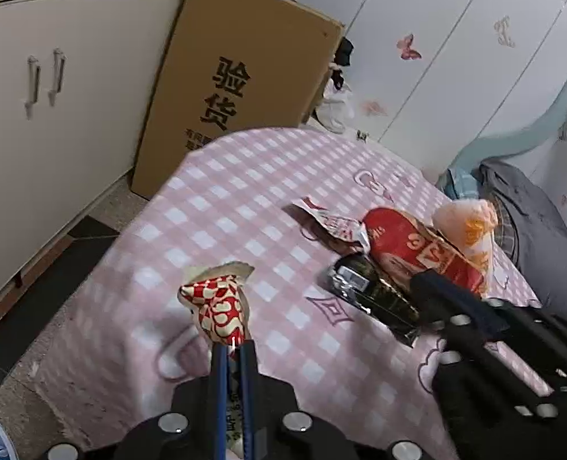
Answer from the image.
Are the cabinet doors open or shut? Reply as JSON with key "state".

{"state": "shut"}

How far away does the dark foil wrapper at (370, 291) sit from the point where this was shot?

Roughly 9 inches from the viewpoint.

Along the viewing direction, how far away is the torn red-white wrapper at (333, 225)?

It's roughly 11 inches from the lens.

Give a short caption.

Crumpled wrappers on a checked bed

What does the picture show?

Black gripper parts reach over a pink checked bed scattered with crumpled wrappers, with a cardboard box and white cabinets behind.

